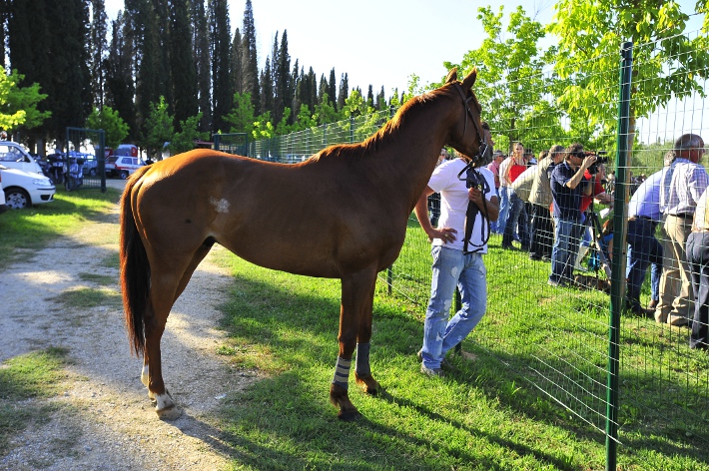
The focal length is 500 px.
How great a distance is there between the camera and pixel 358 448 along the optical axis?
11.6ft

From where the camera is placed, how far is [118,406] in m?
4.01

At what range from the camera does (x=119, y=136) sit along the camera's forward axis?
47.1 metres

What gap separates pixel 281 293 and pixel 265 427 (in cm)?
364

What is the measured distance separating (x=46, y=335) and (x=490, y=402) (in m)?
4.61

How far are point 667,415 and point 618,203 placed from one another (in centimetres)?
216

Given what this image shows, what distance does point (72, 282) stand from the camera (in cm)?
764

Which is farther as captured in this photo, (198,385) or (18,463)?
(198,385)

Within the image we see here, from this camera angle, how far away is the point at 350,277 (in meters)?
3.93

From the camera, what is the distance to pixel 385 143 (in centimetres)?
418

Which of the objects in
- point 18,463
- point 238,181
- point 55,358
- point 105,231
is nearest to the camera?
point 18,463

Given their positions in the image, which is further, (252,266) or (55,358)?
(252,266)

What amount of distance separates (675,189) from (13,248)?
1140 cm

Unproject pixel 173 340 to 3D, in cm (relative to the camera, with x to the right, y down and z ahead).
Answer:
(-197, 114, 545)

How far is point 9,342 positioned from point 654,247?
7624mm

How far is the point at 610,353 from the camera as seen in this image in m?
3.31

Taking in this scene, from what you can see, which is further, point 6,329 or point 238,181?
point 6,329

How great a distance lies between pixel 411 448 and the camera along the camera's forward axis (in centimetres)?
355

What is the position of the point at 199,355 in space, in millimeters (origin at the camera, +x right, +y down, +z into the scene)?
(-1570, 1217, 5082)

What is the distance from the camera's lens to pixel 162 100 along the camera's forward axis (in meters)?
49.4

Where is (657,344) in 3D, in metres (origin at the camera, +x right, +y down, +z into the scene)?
(3.43, 1.24, 5.70)

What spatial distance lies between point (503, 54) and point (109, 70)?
47977mm

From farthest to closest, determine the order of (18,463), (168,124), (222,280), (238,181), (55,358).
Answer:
(168,124), (222,280), (55,358), (238,181), (18,463)
